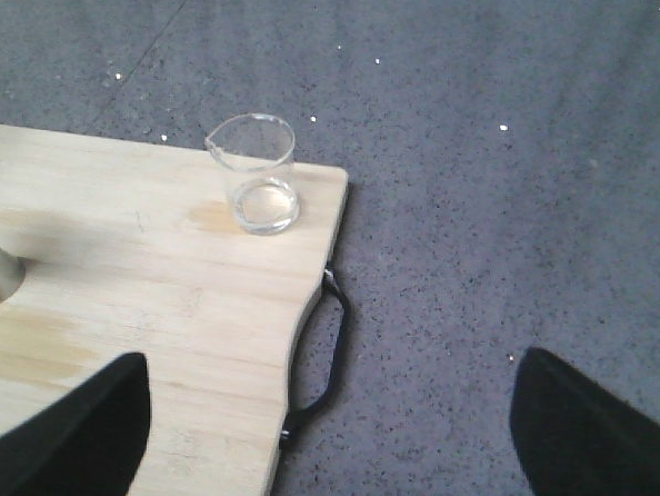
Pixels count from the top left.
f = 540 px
distance from the spot at [186, 149] to the black handle at [339, 358] = 7.7 inches
camera-to-spot at [186, 149] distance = 15.5 inches
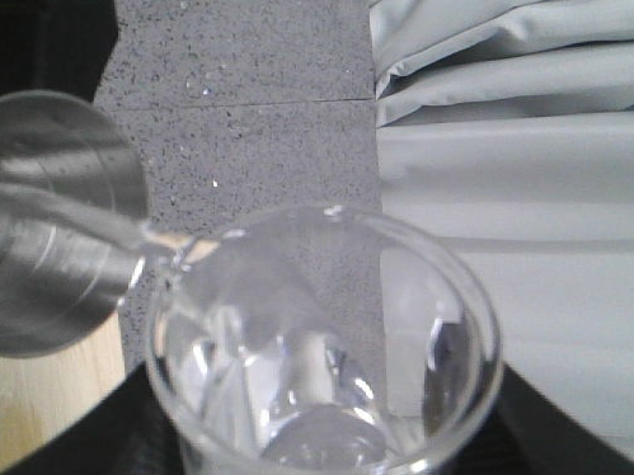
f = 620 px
distance from the spot at [567, 257] to the jigger at [29, 227] = 20.1 inches
camera-to-spot at [384, 121] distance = 22.6 inches
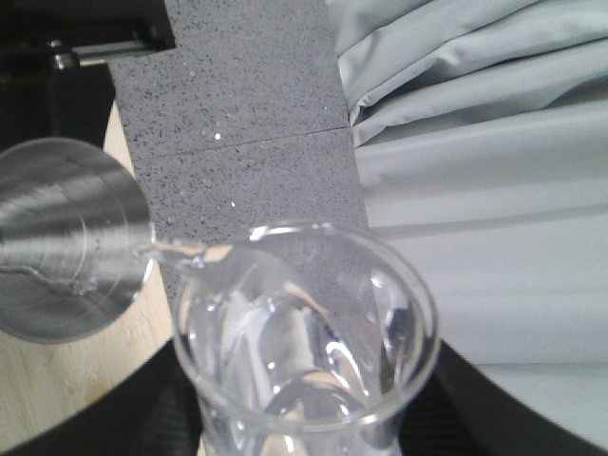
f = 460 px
distance from the spot at [570, 290] to the spot at [558, 269] = 1.0 inches
camera-to-spot at [558, 269] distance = 20.0 inches
